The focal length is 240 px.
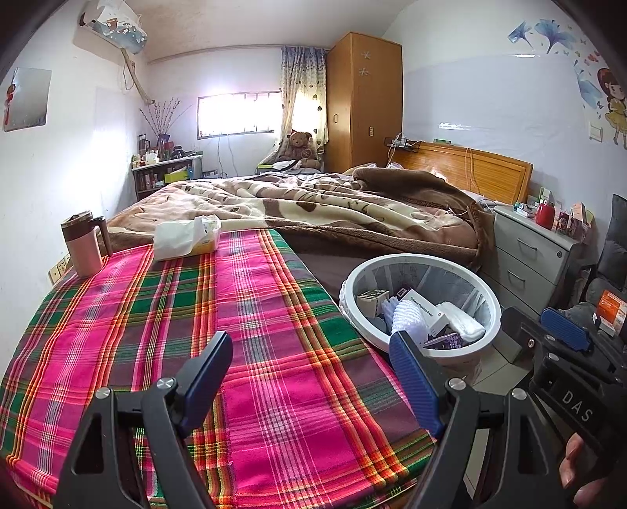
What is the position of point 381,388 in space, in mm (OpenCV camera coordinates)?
(69, 114, 204)

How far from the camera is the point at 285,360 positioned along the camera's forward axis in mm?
237

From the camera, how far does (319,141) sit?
8.094ft

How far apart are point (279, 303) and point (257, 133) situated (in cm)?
266.4

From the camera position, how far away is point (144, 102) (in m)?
1.720

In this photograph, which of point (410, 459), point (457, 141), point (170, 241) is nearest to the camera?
point (410, 459)

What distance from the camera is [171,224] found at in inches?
16.81

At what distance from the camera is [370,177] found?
1245 millimetres

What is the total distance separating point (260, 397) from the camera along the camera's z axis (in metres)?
0.193

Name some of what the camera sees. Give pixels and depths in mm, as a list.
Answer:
- tissue pack (184,237): 416 mm

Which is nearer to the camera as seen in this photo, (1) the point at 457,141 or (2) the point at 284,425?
(2) the point at 284,425

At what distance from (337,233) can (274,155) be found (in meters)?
2.135

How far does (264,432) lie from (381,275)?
0.322m

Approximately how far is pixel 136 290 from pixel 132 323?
0.090m

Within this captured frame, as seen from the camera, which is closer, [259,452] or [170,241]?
[259,452]

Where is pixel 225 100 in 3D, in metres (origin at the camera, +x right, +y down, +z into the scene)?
(-0.945, -1.890, 2.084)

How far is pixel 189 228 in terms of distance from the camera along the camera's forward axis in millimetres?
430

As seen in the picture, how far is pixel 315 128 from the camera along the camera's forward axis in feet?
7.839
